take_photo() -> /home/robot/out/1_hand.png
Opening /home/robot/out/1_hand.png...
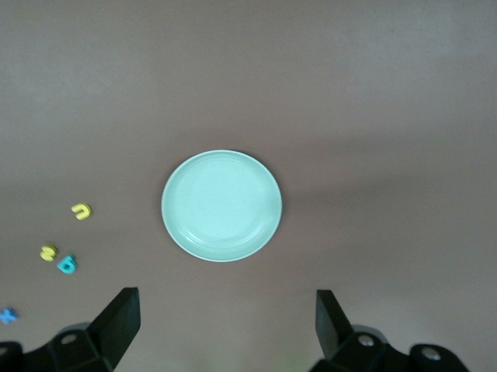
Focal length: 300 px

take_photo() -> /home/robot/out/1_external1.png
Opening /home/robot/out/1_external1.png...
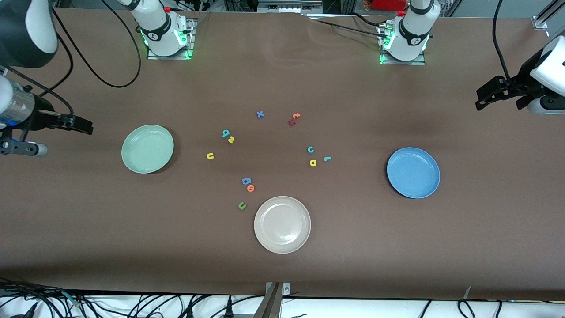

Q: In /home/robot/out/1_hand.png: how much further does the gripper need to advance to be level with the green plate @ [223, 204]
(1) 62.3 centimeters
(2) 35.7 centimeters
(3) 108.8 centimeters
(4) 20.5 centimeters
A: (2)
